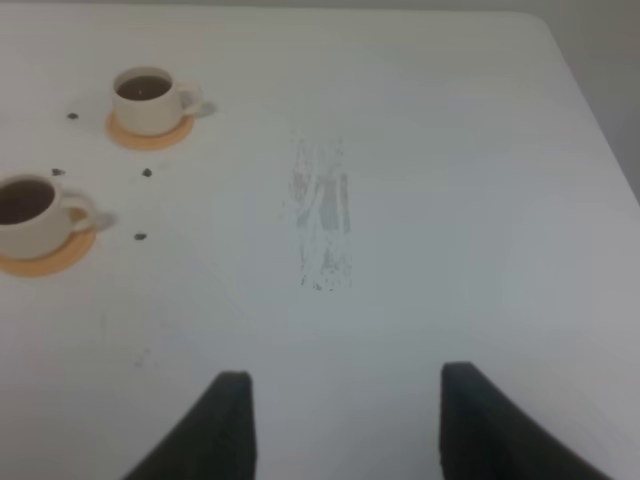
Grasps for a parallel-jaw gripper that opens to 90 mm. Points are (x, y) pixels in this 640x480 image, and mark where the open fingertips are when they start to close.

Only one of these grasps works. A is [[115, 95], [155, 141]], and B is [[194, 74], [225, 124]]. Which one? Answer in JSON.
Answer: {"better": "A", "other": "off_balance"}

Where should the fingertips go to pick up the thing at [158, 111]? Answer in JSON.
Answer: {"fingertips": [[109, 121], [203, 93]]}

